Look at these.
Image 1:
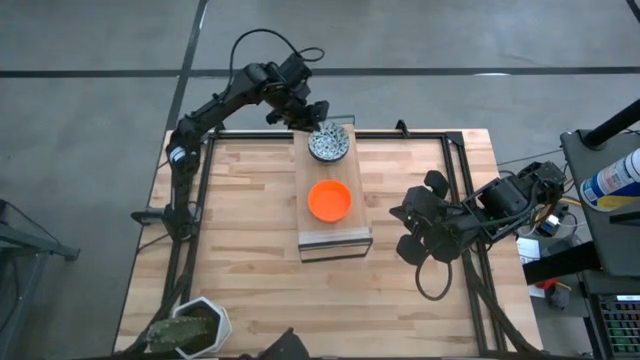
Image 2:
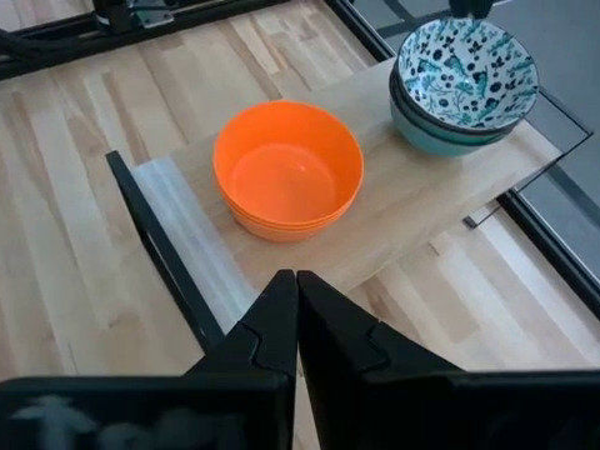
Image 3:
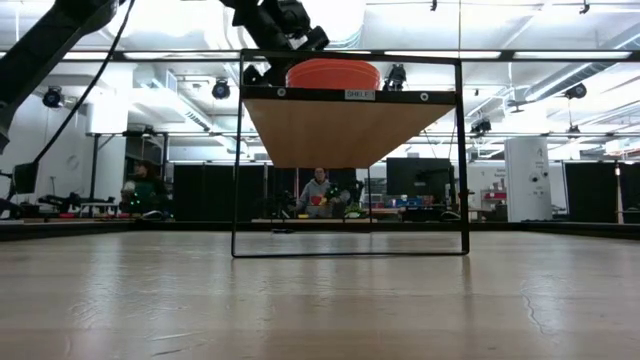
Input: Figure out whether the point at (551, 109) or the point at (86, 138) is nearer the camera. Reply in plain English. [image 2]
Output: The point at (551, 109) is closer.
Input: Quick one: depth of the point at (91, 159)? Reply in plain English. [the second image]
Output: 532mm.
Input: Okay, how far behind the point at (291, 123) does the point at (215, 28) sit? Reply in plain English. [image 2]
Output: Roughly 320mm.
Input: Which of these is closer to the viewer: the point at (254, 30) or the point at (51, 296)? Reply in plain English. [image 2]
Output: the point at (51, 296)
